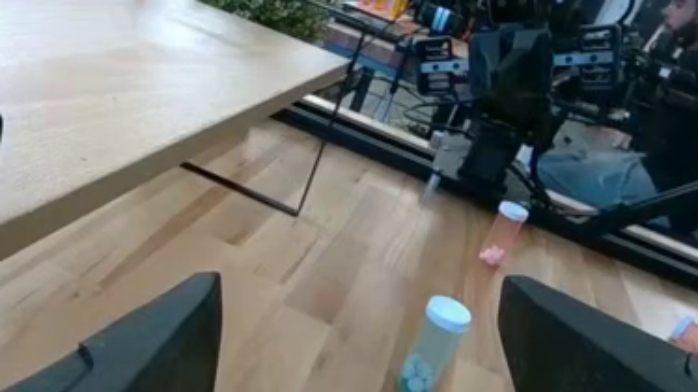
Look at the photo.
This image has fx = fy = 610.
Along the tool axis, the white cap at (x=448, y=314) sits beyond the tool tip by 20.9 cm.
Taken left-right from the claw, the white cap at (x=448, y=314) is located 6.5 cm right.
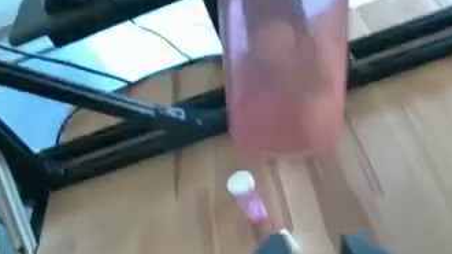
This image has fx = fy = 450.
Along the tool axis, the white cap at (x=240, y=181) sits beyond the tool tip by 31.8 cm.
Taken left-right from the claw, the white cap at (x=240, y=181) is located 5.0 cm left.
